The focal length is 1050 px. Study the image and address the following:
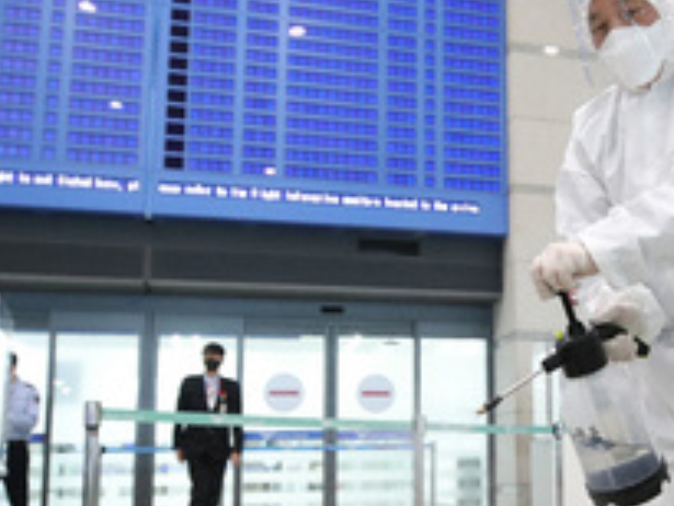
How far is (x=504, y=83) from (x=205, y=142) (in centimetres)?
196

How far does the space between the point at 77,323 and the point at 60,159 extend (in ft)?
4.59

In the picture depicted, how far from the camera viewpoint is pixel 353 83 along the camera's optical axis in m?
6.94

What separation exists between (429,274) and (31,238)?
239cm

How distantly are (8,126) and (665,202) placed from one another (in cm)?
559

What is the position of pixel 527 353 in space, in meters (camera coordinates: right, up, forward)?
(1.25, -0.66, 6.83)

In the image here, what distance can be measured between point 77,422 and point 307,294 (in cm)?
198

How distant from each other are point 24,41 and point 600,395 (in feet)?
18.1

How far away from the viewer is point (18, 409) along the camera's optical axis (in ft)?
24.7

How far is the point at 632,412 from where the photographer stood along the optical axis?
1.93 metres

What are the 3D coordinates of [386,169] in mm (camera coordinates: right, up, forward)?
(341, 542, 6878)

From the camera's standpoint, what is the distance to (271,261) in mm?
7009

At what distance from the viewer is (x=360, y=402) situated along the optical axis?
7.83 meters

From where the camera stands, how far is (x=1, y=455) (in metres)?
7.15

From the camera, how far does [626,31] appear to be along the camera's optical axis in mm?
2037

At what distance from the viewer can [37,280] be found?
693 cm

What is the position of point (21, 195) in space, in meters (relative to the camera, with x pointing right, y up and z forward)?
(-1.72, 0.34, 6.64)

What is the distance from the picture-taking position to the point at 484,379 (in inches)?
306

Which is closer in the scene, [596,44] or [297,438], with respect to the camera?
[596,44]

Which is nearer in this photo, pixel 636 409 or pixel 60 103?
pixel 636 409
